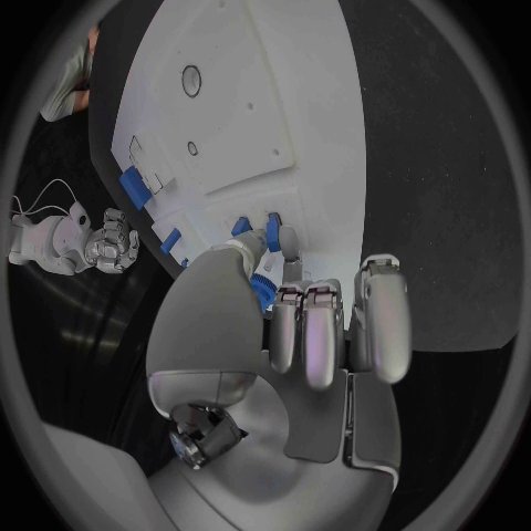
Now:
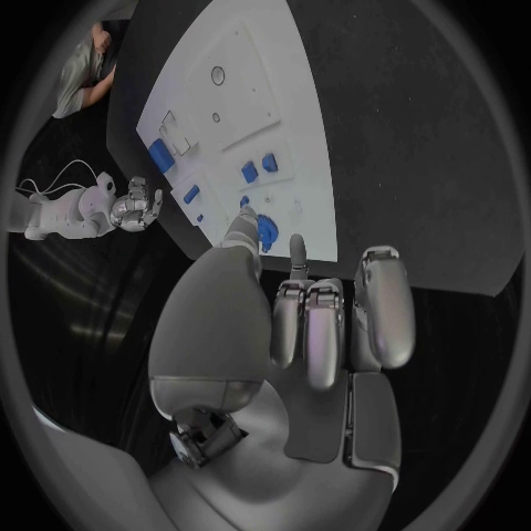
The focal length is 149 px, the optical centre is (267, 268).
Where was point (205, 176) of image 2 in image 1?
[187, 219]
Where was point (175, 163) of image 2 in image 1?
[152, 197]
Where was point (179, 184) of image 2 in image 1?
[159, 220]
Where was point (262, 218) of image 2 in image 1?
[259, 280]
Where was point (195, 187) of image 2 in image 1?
[175, 231]
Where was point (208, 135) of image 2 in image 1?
[186, 171]
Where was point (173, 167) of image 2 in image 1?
[150, 201]
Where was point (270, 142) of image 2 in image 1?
[275, 195]
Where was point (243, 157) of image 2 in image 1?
[235, 210]
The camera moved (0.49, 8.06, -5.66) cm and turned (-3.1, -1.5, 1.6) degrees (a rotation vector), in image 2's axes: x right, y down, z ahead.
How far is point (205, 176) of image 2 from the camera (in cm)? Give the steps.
Match in image 1: (187, 219)
Lens distortion: too large to triangulate
Depth ≈ 26.4 cm
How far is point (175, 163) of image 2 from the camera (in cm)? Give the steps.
Match in image 1: (152, 197)
Lens distortion: too large to triangulate
Depth ≈ 26.4 cm
